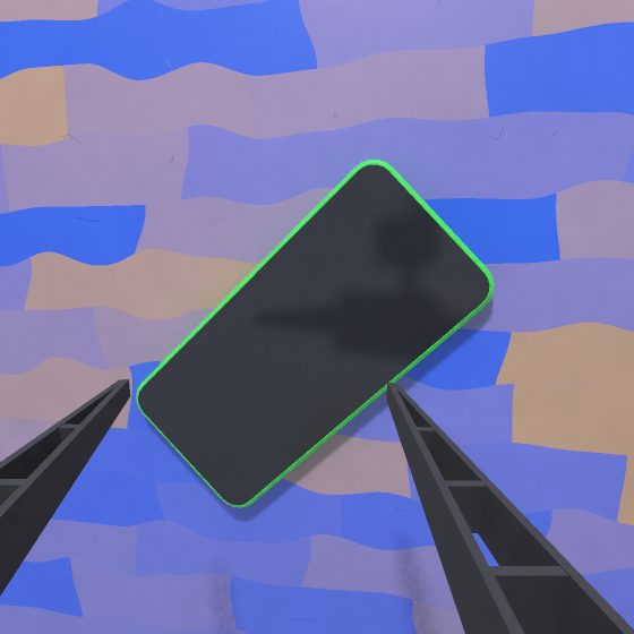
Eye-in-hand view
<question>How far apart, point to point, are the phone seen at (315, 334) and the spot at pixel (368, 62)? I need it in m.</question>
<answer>0.106 m</answer>
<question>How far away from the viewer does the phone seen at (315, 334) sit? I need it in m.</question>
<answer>0.192 m</answer>
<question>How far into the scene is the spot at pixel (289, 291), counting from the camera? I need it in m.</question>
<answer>0.191 m</answer>
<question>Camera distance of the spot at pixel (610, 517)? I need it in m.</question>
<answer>0.190 m</answer>
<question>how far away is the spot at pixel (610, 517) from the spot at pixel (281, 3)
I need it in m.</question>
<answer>0.239 m</answer>
